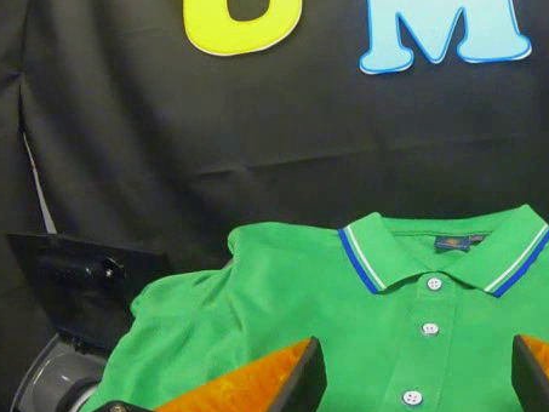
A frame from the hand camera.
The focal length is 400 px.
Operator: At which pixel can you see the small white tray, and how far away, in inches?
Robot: no small white tray visible
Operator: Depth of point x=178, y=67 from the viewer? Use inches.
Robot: 33.2
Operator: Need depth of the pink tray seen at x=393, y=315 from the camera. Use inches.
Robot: not found
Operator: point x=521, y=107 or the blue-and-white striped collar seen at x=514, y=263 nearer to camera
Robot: blue-and-white striped collar seen at x=514, y=263
